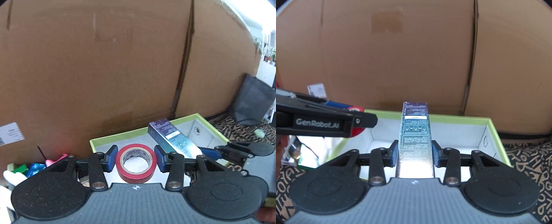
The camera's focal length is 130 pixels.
Input: Estimate the camera's range to the cardboard wall at (103,69).
Output: In this image, the depth of the cardboard wall at (103,69) is roughly 19.4 centimetres.
Input: For this image, determine the depth of pixel (152,73).
Output: From where the picture was taken, pixel (152,73) is about 24.7 centimetres away.
Input: Quick one: depth of pixel (60,51)?
Output: From the lens, pixel (60,51) is about 14.4 centimetres away.
Input: Camera-to-pixel (193,134) range?
Output: In this image, the depth of pixel (193,134) is roughly 33.7 centimetres.
Input: Checking: how far is pixel (141,203) from my camera right now?
Output: The depth of pixel (141,203) is 4.7 centimetres.
Input: Is pixel (122,86) nearer the camera than pixel (195,204) is? (Y/N)
Output: N.
Input: How far do you reckon pixel (60,51) is from the cardboard wall at (103,69)?
Output: The vector from pixel (60,51) to the cardboard wall at (103,69) has a length of 7.8 centimetres.
Input: What's the as-the-crow-flies distance from pixel (152,73) to pixel (122,86)?
Output: In the real scene, pixel (152,73) and pixel (122,86) are separated by 6.8 centimetres, point to point.
